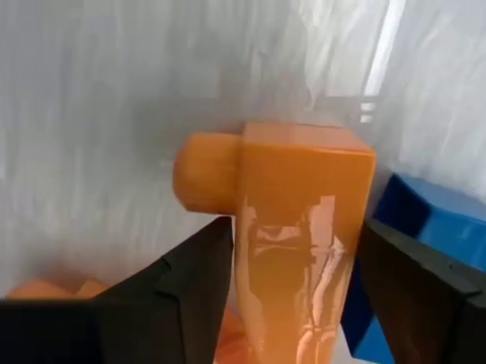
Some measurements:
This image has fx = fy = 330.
For horizontal centring in the image, the blue neighbour near column 457, row 243 has to move to the left.
In this photo, the way the blue neighbour near column 457, row 243 must go, left or right, to reach the orange block near column 300, row 233 is left.
